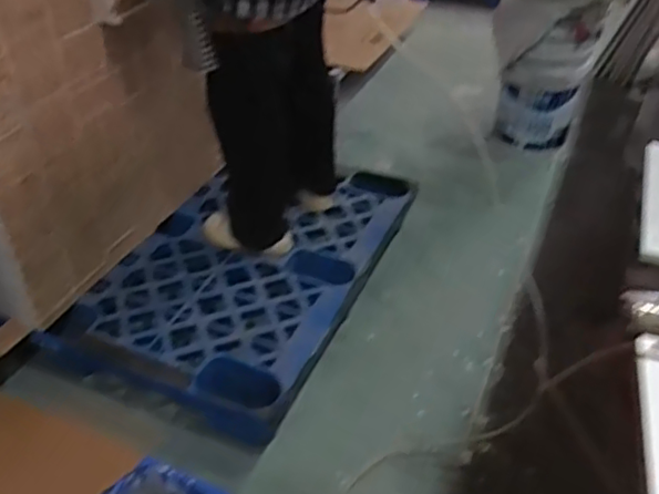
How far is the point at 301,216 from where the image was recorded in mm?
1831

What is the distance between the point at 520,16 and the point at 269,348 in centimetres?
127.8

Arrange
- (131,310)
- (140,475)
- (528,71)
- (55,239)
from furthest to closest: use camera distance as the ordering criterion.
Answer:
(528,71), (131,310), (55,239), (140,475)

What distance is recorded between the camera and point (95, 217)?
4.993 feet

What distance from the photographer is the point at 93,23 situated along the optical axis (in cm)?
136.6

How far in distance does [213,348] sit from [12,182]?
53.0cm

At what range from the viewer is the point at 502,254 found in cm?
190.3

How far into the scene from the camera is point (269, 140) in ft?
5.168

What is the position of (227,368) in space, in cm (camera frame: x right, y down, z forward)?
(-21.9, 26.0, 144.6)

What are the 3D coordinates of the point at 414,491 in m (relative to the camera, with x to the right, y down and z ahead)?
(0.176, 0.505, 1.399)

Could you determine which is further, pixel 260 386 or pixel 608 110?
pixel 608 110

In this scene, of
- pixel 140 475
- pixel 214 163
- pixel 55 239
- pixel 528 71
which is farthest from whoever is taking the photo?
pixel 528 71

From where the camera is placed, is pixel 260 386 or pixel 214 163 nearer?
pixel 260 386

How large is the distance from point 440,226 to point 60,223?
0.967m

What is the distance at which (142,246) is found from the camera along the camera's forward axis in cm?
169.5

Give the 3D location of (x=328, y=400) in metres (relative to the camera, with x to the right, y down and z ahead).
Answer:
(-0.003, 0.375, 1.651)

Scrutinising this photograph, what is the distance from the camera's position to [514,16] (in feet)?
6.705

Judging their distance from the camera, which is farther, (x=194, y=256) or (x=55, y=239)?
(x=194, y=256)

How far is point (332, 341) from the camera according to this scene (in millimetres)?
1695

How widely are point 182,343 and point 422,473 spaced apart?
1.952ft

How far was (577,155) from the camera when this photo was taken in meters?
2.356

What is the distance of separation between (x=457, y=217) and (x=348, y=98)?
2.904ft

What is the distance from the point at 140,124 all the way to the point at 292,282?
0.520m
